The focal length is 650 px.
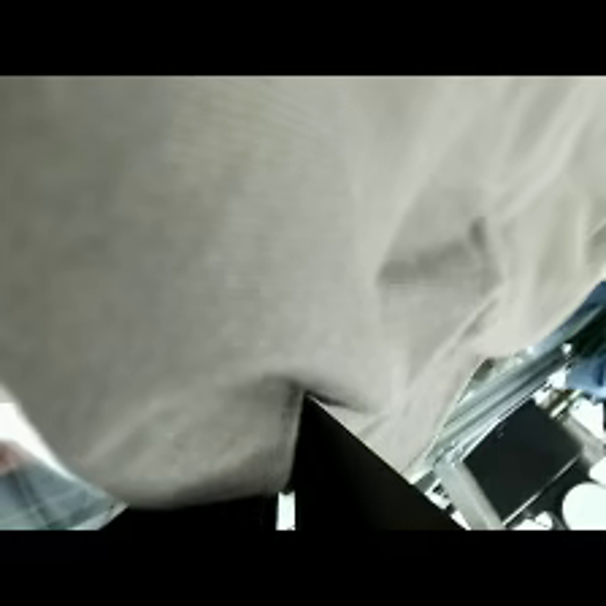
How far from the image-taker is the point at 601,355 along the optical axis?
0.786 meters

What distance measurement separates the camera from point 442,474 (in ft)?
1.671

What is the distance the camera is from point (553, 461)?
62.2 cm

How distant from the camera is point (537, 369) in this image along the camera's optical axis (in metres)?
0.668

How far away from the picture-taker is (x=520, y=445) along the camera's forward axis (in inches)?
25.11

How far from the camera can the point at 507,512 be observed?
63.9 centimetres

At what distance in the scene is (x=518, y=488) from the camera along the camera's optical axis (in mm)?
632

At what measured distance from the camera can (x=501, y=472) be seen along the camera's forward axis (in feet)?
2.108

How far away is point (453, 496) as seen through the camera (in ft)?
1.640

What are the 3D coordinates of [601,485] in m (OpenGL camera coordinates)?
(0.299, -0.161, -0.608)
